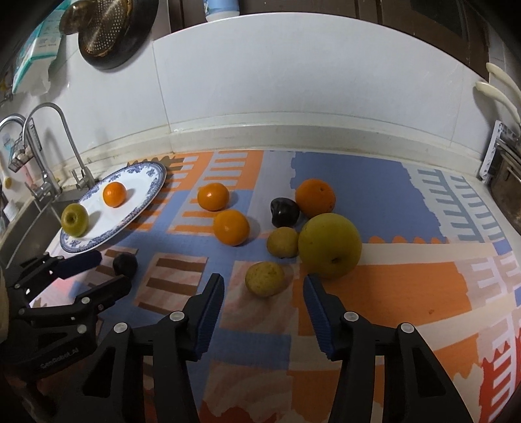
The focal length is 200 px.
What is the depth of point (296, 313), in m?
0.133
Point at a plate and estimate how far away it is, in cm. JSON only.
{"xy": [143, 179], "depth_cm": 28.6}
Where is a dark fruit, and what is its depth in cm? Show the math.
Location: (285, 210)
Endpoints: (271, 212), (299, 211)
Apparent size = √((299 - 271)² + (212 - 211)²) = 28 px
True size ≈ 2.7 cm
Depth = focal length · true size / apparent size = 200 · 2.7 / 28 = 19.3 cm
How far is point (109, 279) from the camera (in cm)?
15.9
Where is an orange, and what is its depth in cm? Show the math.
Location: (315, 198)
Endpoints: (296, 202), (333, 191)
Apparent size = √((333 - 296)² + (202 - 191)²) = 39 px
True size ≈ 3.8 cm
Depth = focal length · true size / apparent size = 200 · 3.8 / 39 = 19.5 cm
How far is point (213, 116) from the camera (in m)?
0.317
